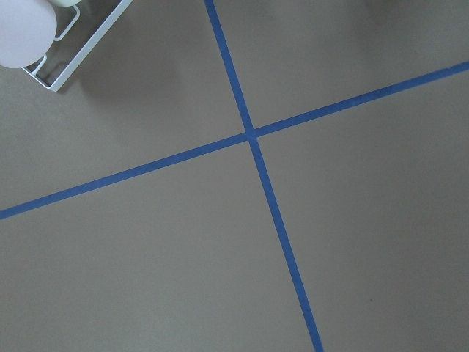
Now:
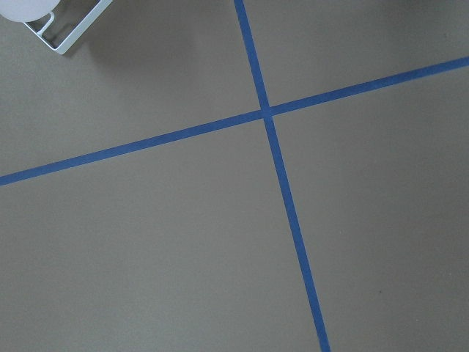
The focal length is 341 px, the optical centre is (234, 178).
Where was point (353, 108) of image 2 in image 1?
[333, 125]
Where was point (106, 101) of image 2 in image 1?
[99, 133]
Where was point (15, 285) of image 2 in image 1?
[21, 313]
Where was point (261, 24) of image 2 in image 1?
[241, 52]
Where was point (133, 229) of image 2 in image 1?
[130, 253]
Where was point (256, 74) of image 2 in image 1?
[239, 99]
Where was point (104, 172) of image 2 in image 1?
[100, 200]
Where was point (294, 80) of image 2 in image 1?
[275, 102]
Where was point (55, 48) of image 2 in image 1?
[49, 85]
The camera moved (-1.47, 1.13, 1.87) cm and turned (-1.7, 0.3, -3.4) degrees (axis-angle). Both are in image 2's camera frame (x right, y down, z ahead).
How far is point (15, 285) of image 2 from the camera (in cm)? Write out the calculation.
Same point in image 1: (21, 313)
Lens distortion: small
With the camera's turn undone = (21, 313) rotated by (1.7, -0.3, 3.4) degrees = (14, 289)
Disparity in y = 289 - 285 = 4 px, too small to triangulate
Depth ≈ 38.5 cm
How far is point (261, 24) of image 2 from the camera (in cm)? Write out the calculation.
Same point in image 1: (241, 52)
Lens distortion: small
With the camera's turn undone = (241, 52) rotated by (1.7, -0.3, 3.4) degrees = (247, 41)
Disparity in y = 41 - 24 = 17 px
Pixels from centre = 41 - 178 = -137 px
Depth = (focal length * move down - pixels from centre * move ahead) / disparity = (341 * 1.13 - (-137) * 1.87) / 17 = (385.33 - (-256.19)) / 17 = 641.52 / 17 = 37.7 cm
